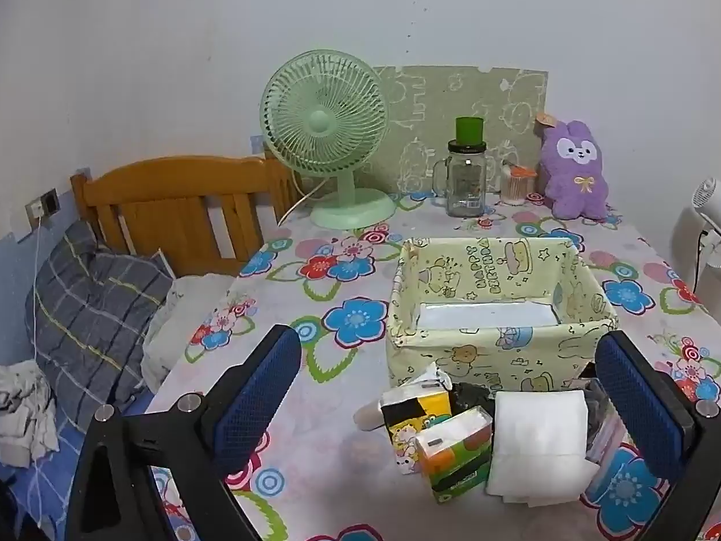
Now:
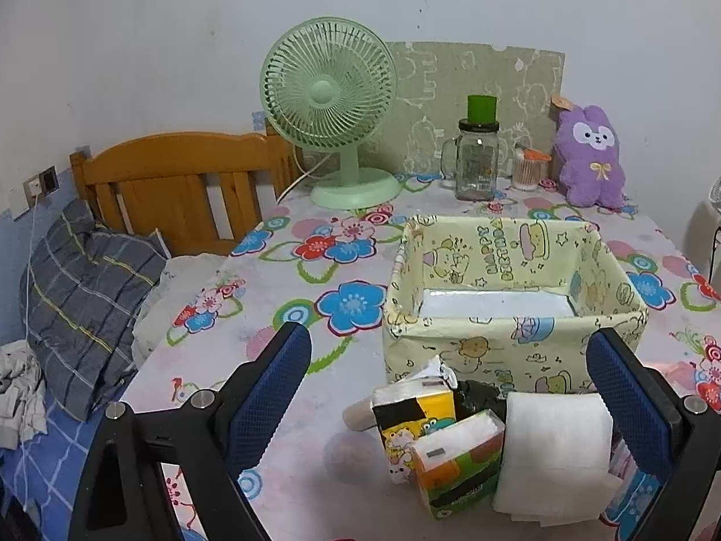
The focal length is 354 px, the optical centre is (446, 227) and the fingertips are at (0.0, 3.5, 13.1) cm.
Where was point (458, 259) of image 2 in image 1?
[450, 276]
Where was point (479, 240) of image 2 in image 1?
[468, 258]
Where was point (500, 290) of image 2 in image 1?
[490, 302]
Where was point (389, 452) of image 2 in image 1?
[396, 446]
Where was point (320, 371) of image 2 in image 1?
[331, 380]
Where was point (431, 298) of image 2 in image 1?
[427, 312]
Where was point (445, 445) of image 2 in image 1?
[442, 436]
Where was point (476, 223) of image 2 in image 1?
[465, 243]
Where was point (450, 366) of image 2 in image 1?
[445, 370]
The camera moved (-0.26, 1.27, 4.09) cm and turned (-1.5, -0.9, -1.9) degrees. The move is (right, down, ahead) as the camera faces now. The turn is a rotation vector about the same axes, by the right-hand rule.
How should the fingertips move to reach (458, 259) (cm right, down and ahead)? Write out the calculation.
Match in image 1: (450, 276)
Lens distortion: small
With the camera's turn undone = (450, 276) rotated by (1.5, 0.9, 1.9) degrees = (454, 267)
Disparity in y = 267 - 259 = 8 px, too small to triangulate
Estimated depth: about 37.3 cm
Right of the camera = (x - centre x) * depth / focal length = (458 - 446) * 37.3 / 354 = 1.3 cm
Down from the camera = (y - centre y) * depth / focal length = (259 - 227) * 37.3 / 354 = 3.4 cm
From the fingertips = (right, down, depth) - fingertips = (1.3, 3.4, 37.3) - (0.0, 3.5, 13.1) = (1.3, -0.1, 24.2) cm
Between the fingers? no
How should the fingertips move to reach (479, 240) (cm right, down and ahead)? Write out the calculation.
Match in image 1: (468, 258)
Lens distortion: small
With the camera's turn undone = (468, 258) rotated by (1.5, 0.9, 1.9) degrees = (473, 250)
Disparity in y = 250 - 240 = 10 px
Pixels from centre = 250 - 227 = 23 px
Depth = (focal length * move down - pixels from centre * move ahead) / disparity = (354 * 1.27 - 23 * 4.09) / 10 = (449.58 - 94.07) / 10 = 355.51 / 10 = 35.6 cm
Right of the camera = (x - centre x) * depth / focal length = (479 - 446) * 35.6 / 354 = 3.3 cm
Down from the camera = (y - centre y) * depth / focal length = (240 - 227) * 35.6 / 354 = 1.3 cm
From the fingertips = (right, down, depth) - fingertips = (3.3, 1.3, 35.6) - (0.0, 3.5, 13.1) = (3.3, -2.2, 22.5) cm
Between the fingers? no
